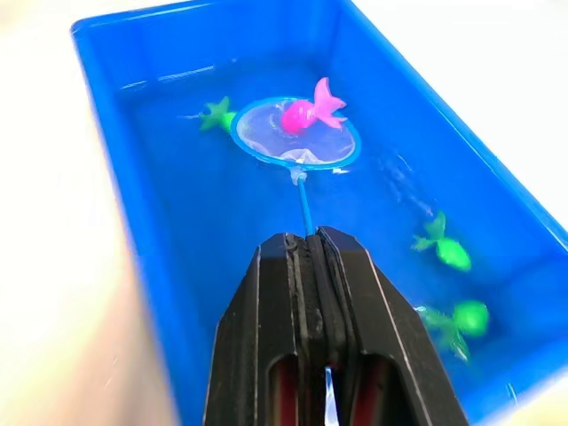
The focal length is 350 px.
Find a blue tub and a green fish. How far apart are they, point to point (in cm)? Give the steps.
Blue tub: at (280, 48), depth ≈ 29.2 cm
Green fish: at (450, 252), depth ≈ 20.6 cm
Gap across the image ≈ 19.2 cm
Depth gap = 29.2 − 20.6 = 8.6 cm
Total distance = √(gap across the image² + depth gap²) = √(19.2² + 8.6²) = 21.0 cm
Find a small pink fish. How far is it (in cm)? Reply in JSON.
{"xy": [303, 113], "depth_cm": 21.1}
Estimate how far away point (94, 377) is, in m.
0.175
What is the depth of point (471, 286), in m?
0.202
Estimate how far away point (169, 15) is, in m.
0.243
